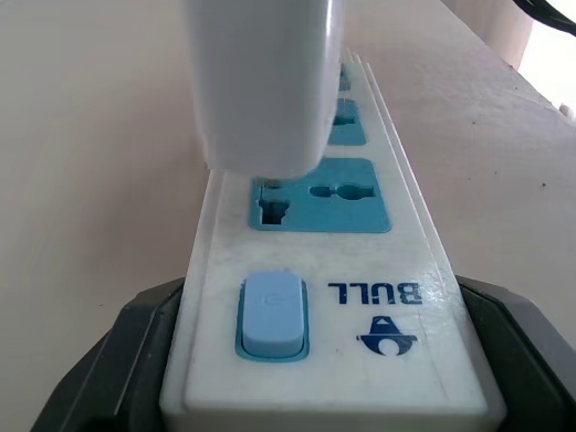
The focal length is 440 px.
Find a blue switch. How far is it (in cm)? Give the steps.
Position in the image: (271, 318)
Edges: (239, 315), (305, 315)
Size in the image = 305 − 239 = 66 px
True size ≈ 1.2 cm
Distance from the camera = focal length × true size ÷ size in the image = 440 × 1.2 ÷ 66 = 8.0 cm
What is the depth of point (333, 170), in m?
0.119
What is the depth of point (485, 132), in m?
0.212
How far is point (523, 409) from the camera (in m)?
0.066
